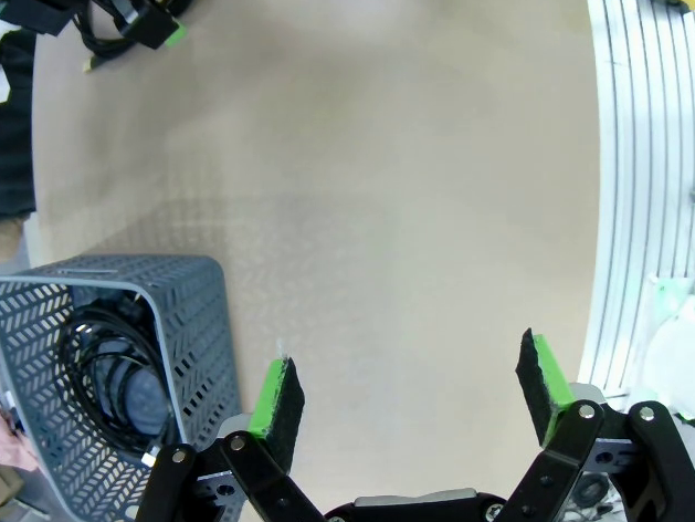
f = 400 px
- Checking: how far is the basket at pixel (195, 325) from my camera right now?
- approx. 29.4 centimetres
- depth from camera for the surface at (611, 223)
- approx. 44.0 centimetres
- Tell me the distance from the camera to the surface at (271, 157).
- approx. 33.1 centimetres
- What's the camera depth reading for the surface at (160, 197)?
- approx. 35.0 centimetres
